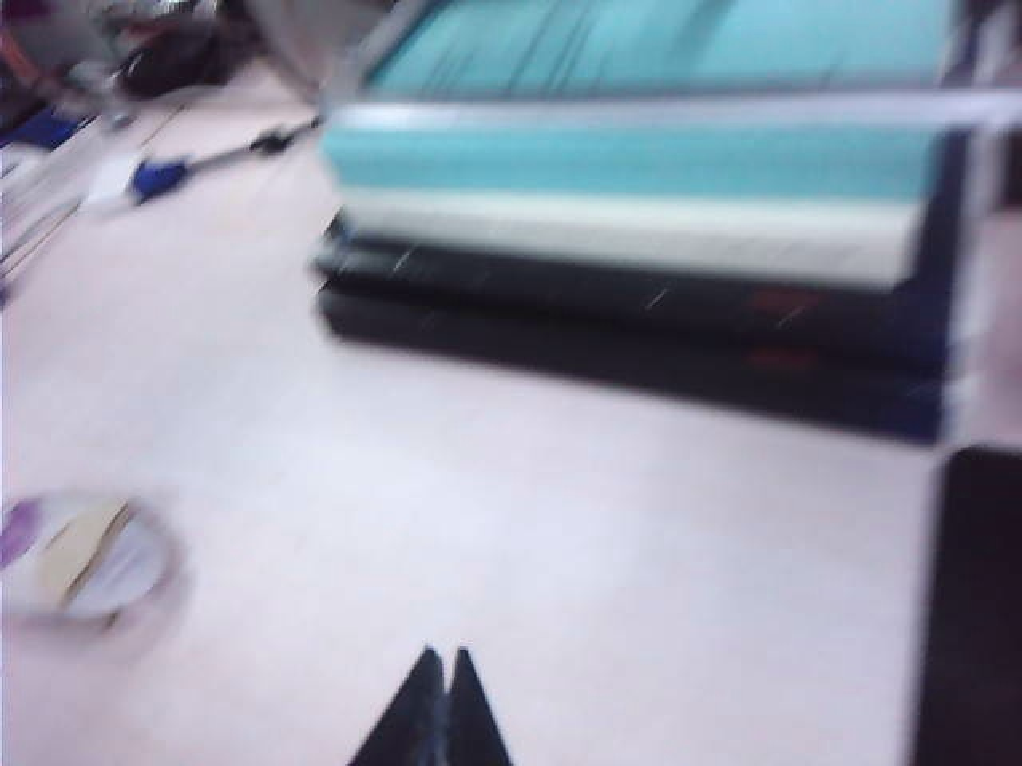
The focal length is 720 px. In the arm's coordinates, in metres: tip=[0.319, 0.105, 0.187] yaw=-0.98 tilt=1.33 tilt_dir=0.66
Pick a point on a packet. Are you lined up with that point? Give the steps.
Packet: pixel (71, 560)
Going straight down, the gripper lands: below the image
Error right in the image ~ -0.218 m
Error up in the image ~ 0.111 m
Image right, in the arm's axes = (cos(yaw), sin(yaw)) = (cos(-0.98), sin(-0.98)) = (0.557, -0.830)
Image up, in the arm's axes = (-sin(yaw), cos(yaw)) = (0.830, 0.557)
Move = error right * image right + error up * image up = -0.218 * (0.557, -0.830) + 0.111 * (0.830, 0.557) = (-0.029, 0.243) m
New position = tip + move = (0.319, 0.105) + (-0.029, 0.243) = (0.290, 0.348) m
Distance to move = sqrt((-0.029)**2 + 0.243**2) = 0.245 m
Lined up (within 0.02 m)? 0.245 >= 0.02, so no
